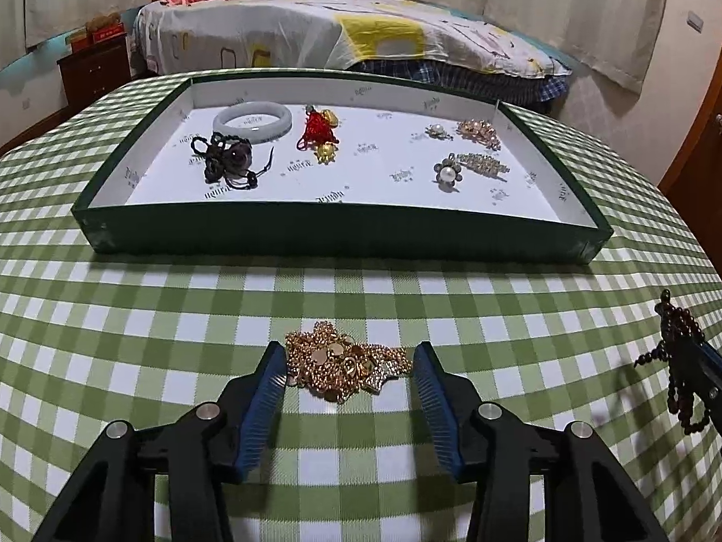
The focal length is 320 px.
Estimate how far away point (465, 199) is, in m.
0.21
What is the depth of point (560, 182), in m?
0.21
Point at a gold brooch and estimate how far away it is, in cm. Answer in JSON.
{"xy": [326, 361], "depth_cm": 12.4}
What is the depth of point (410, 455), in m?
0.11
